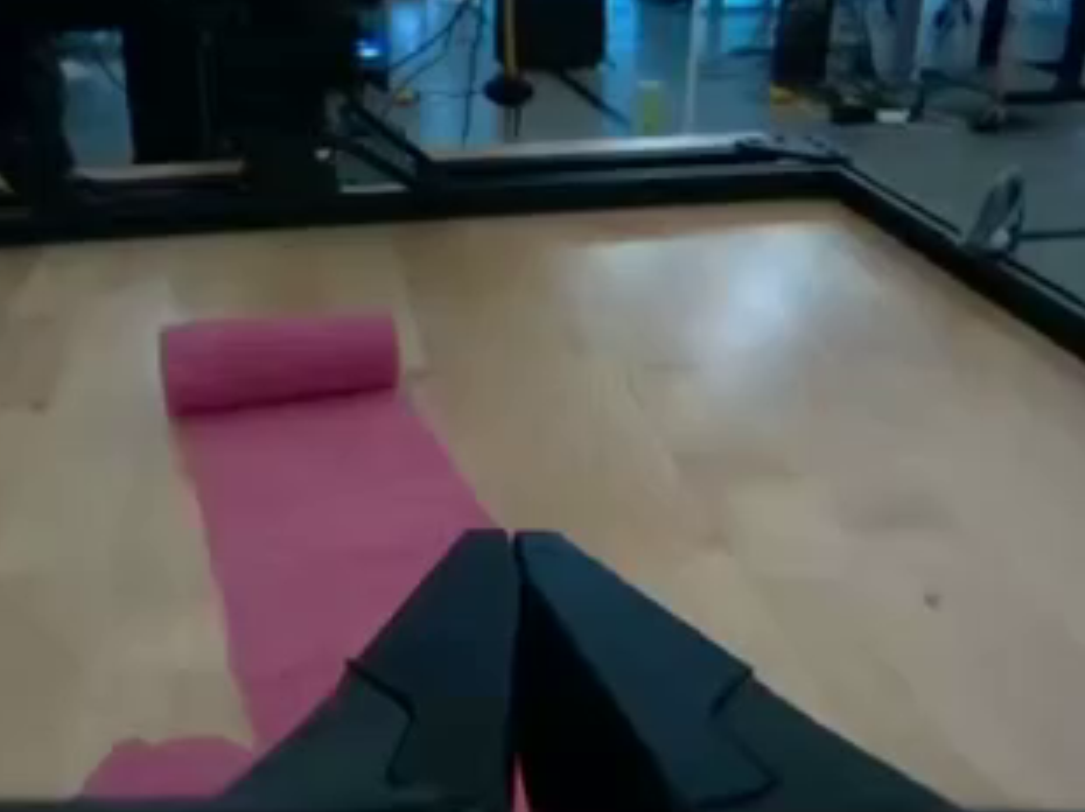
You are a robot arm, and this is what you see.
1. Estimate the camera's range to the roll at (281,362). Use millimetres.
488 millimetres.
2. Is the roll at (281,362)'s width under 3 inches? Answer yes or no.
Yes.
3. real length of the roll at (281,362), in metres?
0.102 metres.
